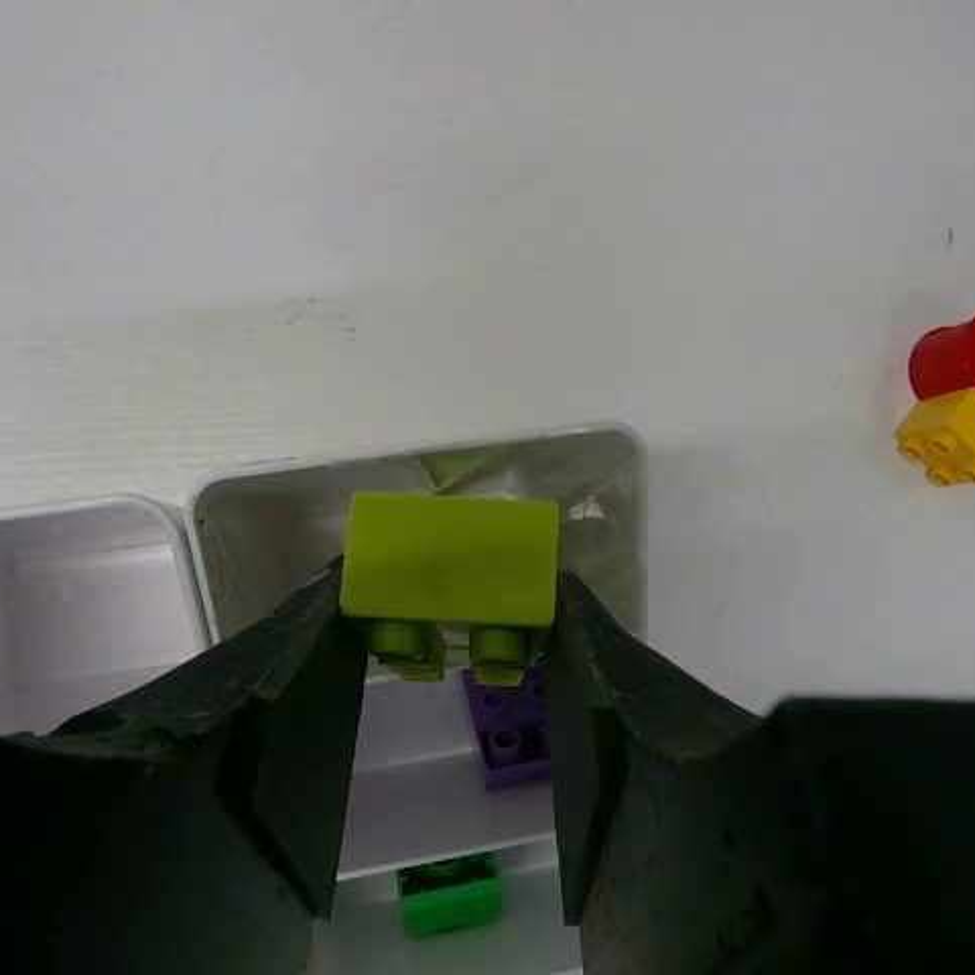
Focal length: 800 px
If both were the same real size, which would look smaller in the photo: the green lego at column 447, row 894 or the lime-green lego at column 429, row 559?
the green lego
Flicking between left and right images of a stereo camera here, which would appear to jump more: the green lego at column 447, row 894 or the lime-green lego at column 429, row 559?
the lime-green lego
